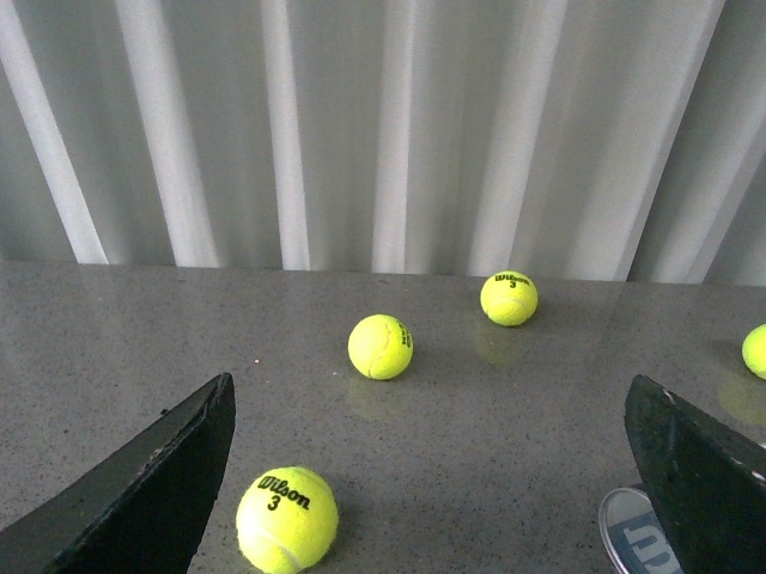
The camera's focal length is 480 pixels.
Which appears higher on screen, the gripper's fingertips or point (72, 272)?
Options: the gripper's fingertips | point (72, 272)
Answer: point (72, 272)
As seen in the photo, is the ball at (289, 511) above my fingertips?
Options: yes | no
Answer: no
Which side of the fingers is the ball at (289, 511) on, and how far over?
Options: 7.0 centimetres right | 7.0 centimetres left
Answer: 7.0 centimetres left
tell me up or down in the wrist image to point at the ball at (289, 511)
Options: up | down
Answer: down
